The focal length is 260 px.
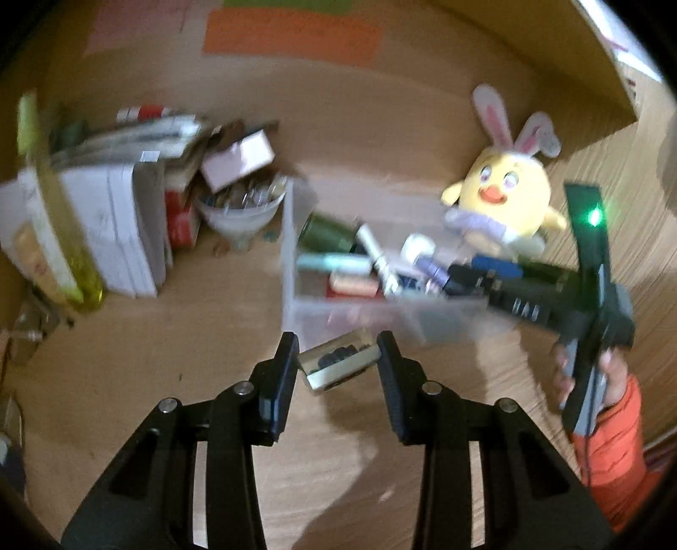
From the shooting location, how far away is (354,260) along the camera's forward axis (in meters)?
0.24

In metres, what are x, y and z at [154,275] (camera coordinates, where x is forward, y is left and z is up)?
(0.200, 0.172, -0.002)

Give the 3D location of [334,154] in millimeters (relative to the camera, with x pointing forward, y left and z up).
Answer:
(334, 5, 165)

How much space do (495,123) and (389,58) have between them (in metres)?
0.20

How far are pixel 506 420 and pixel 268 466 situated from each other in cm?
15.4

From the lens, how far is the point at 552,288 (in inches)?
5.53

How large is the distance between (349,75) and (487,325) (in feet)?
1.09

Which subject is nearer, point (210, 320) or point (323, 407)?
point (323, 407)

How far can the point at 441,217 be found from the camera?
1.038 ft

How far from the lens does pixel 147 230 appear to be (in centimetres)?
17.8

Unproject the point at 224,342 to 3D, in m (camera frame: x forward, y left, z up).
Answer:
(0.199, 0.096, -0.058)

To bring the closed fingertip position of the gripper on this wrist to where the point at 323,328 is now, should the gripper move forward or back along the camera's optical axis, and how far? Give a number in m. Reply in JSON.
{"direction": "forward", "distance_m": 0.041}

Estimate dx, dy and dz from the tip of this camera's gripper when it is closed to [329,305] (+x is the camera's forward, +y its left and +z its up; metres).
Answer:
(0.023, 0.005, 0.016)

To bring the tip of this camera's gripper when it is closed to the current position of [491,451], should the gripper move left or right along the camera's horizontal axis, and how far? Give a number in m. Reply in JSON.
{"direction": "right", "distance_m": 0.044}

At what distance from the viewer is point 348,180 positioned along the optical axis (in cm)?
36.8

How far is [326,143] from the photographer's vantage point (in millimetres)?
319

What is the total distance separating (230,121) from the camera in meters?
0.26

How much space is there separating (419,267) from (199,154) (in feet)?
0.88

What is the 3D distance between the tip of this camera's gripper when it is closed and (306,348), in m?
0.07

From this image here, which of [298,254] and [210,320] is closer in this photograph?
[210,320]

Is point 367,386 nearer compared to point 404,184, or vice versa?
point 367,386

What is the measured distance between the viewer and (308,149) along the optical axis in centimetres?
32.0

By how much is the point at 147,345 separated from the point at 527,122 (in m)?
0.59

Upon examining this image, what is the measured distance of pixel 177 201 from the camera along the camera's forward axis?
0.21 metres

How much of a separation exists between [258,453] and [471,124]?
50.0 cm

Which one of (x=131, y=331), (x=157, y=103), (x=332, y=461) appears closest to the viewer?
(x=332, y=461)

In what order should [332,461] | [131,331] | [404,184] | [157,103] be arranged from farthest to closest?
[404,184]
[157,103]
[131,331]
[332,461]
